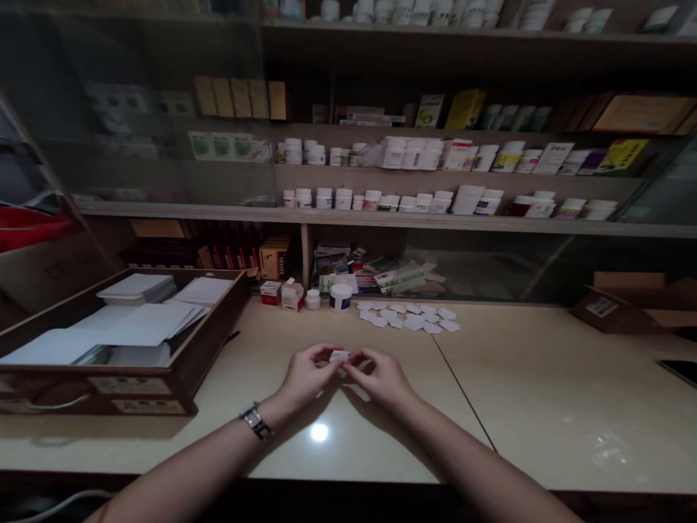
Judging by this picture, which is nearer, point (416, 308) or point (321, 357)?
point (321, 357)

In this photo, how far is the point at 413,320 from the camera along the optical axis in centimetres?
58.3

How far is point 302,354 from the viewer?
1.156 feet

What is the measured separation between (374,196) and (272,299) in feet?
1.346

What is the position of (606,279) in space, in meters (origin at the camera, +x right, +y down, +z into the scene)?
(0.648, 0.061, 0.634)

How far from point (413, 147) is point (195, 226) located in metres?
0.638

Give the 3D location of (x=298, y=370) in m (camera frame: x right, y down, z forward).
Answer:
(-0.073, 0.211, 0.333)

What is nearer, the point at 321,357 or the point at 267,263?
the point at 321,357

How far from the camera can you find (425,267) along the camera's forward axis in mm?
734

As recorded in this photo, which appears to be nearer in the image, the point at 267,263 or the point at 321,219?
the point at 321,219

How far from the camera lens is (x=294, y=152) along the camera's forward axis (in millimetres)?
489

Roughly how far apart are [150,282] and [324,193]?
489mm

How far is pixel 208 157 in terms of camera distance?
1.653ft

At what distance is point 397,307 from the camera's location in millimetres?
621

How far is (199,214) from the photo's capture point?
46.7cm

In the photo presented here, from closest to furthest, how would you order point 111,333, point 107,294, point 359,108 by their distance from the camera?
point 111,333
point 107,294
point 359,108

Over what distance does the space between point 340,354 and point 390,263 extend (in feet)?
1.426

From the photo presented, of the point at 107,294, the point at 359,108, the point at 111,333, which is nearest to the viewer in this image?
the point at 111,333

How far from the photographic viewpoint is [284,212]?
48.2 cm

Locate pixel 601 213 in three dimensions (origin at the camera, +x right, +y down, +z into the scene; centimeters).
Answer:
(56.0, -14.1, 55.4)

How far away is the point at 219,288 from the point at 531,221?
75.0 centimetres

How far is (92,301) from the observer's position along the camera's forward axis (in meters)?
0.440

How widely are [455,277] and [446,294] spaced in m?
0.137
